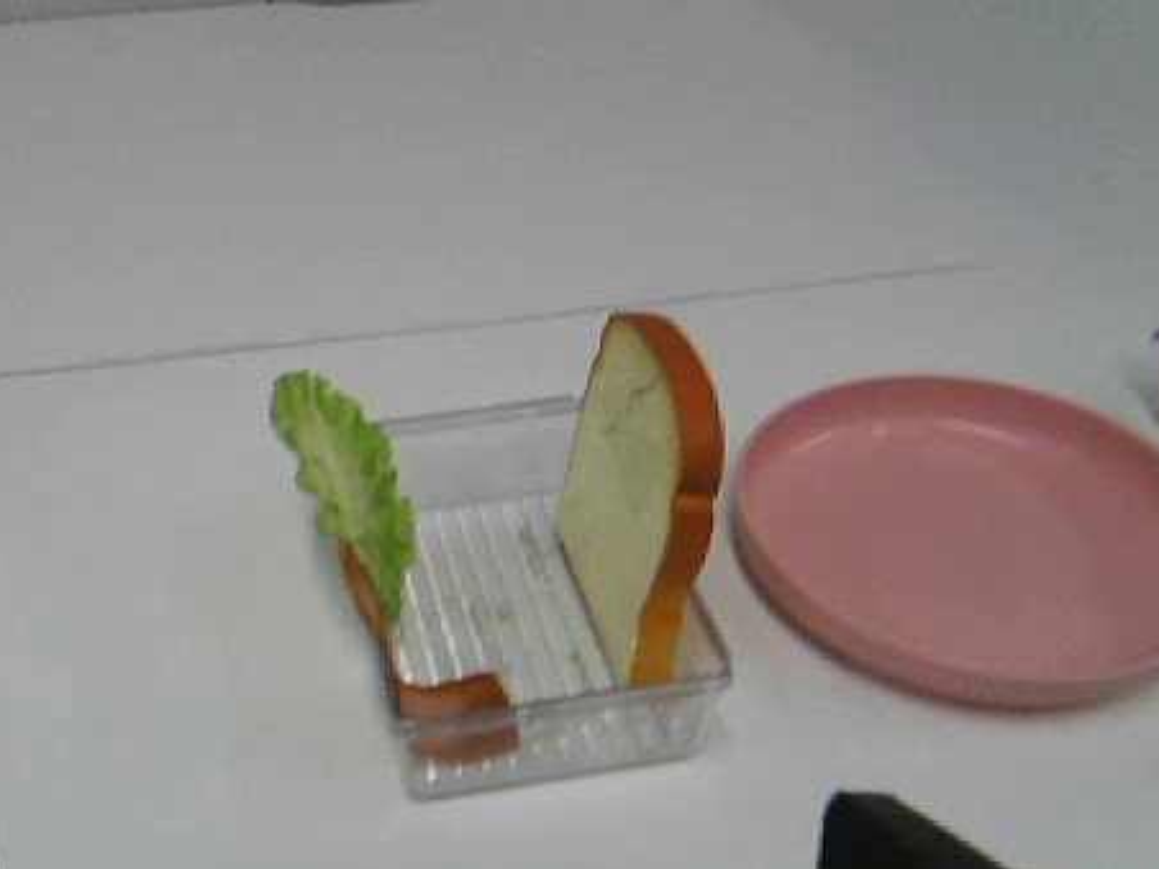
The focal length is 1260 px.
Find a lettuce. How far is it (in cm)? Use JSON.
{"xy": [344, 455], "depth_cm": 56.6}
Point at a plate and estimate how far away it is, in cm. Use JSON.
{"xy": [978, 539], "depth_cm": 59.6}
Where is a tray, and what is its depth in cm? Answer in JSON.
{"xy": [493, 603], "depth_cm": 57.7}
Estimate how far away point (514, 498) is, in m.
0.633
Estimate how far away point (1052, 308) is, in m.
0.757
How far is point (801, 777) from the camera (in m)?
0.501
